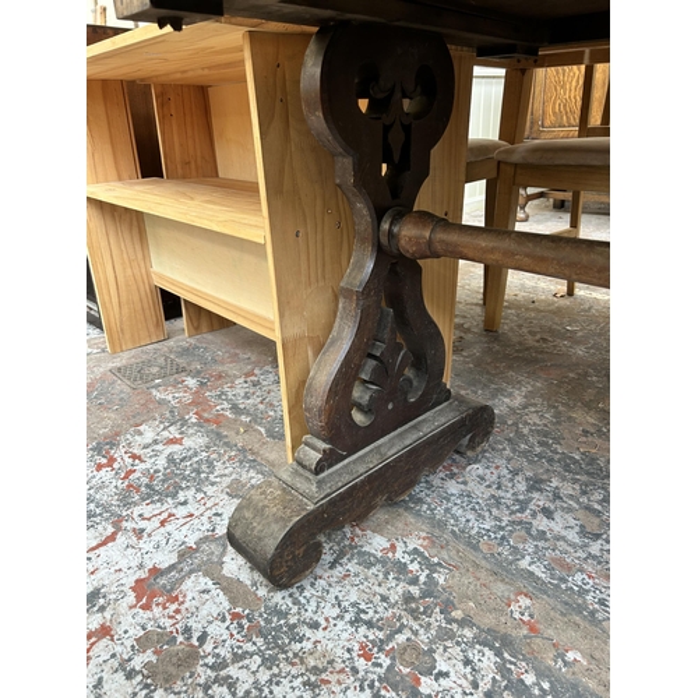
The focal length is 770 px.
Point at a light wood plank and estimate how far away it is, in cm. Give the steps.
Pixel: (296, 217)
Edge pixels: (279, 36), (292, 455)
Apparent size = sqrt((292 - 279)**2 + (455 - 36)**2) = 419 px
True size ~ 67.5 cm
Distance = focal length * true size / apparent size = 770 * 67.5 / 419 = 124.0 cm
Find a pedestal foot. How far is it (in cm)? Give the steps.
Pixel: (348, 490)
Edge pixels: (239, 552), (490, 409)
Apparent size = sqrt((490 - 239)**2 + (552 - 409)**2) = 289 px
True size ~ 46.0 cm
Distance = focal length * true size / apparent size = 770 * 46.0 / 289 = 122.6 cm
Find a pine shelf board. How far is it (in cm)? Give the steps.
Pixel: (179, 52)
Edge pixels: (87, 63), (313, 30)
Apparent size = sqrt((313 - 87)**2 + (63 - 30)**2) = 228 px
True size ~ 40.3 cm
Distance = focal length * true size / apparent size = 770 * 40.3 / 228 = 136.1 cm
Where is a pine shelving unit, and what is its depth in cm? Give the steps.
Pixel: (233, 194)
Edge pixels: (95, 43), (447, 345)
Apparent size = sqrt((447 - 95)**2 + (345 - 43)**2) = 464 px
True size ~ 95.8 cm
Distance = focal length * true size / apparent size = 770 * 95.8 / 464 = 159.0 cm
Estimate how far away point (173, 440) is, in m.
1.575
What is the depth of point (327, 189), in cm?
125.5
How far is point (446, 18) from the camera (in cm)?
116.4
